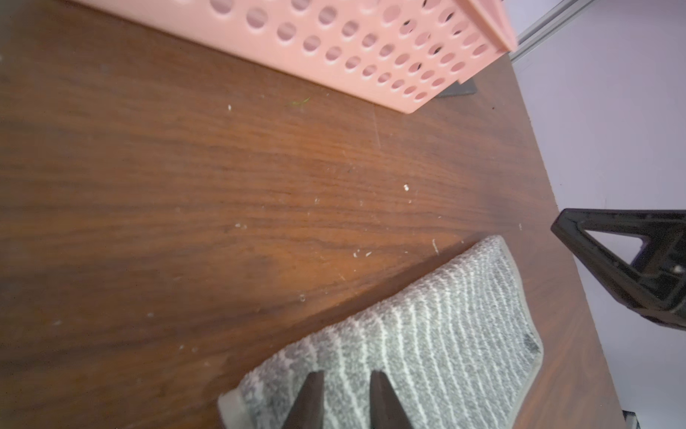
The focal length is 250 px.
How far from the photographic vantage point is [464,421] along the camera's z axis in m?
0.149

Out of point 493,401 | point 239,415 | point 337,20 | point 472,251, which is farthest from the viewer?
point 472,251

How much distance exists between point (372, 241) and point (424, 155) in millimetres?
103

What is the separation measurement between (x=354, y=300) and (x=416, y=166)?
0.396 feet

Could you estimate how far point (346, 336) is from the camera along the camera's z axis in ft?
0.381

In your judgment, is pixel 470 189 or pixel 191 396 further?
pixel 470 189

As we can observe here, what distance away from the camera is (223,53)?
13.2 cm

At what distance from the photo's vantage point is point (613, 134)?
0.494m

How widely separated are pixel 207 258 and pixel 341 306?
69 millimetres

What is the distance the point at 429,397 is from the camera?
138mm

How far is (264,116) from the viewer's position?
13.7 centimetres

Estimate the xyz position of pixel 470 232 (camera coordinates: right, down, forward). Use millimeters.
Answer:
(119, 16, 233)

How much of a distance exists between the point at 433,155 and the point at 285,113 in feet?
0.467

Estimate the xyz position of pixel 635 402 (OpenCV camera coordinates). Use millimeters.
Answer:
(522, 312, 423)

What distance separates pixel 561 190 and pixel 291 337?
0.669m

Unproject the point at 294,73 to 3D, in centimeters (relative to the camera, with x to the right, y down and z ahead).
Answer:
(-2.9, -7.7, 15.1)

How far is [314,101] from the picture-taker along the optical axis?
16.1 cm

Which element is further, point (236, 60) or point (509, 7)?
point (509, 7)

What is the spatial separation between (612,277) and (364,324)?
196 mm

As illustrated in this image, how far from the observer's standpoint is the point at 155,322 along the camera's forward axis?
0.088 m

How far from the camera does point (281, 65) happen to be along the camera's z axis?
14.4 centimetres

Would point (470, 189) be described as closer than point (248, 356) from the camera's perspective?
No

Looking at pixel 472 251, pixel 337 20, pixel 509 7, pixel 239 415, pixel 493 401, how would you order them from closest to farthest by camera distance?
1. pixel 239 415
2. pixel 337 20
3. pixel 493 401
4. pixel 472 251
5. pixel 509 7
